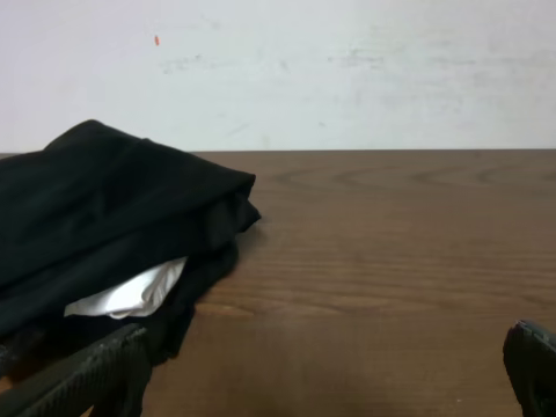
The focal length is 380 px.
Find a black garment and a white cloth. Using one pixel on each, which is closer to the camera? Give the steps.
Black garment: at (85, 210), depth ≈ 27.3 cm
White cloth: at (133, 299), depth ≈ 24.2 cm
Compare the depths: 24.2 < 27.3
Closer to the camera: white cloth
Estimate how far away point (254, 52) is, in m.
0.540
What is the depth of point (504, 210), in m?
0.466
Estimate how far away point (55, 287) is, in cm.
21.2
